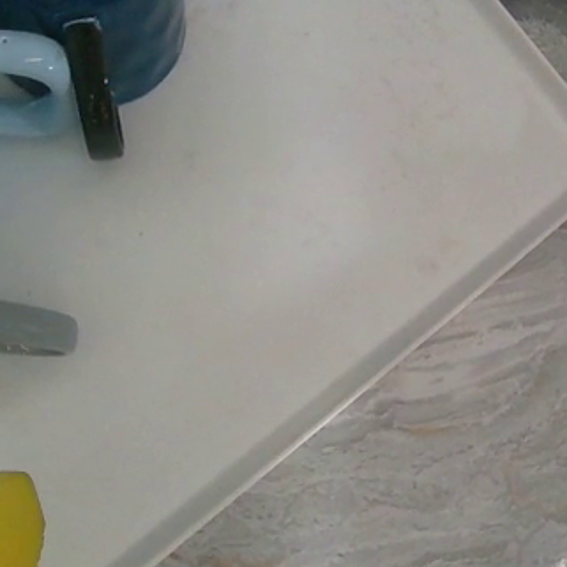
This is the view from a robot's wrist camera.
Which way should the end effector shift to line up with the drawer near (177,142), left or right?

No drawer in view, so I can't say.

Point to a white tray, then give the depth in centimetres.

(318,181), 33.8 cm

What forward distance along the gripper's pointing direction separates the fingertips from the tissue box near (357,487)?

This image doesn't seem to have a tissue box in it.

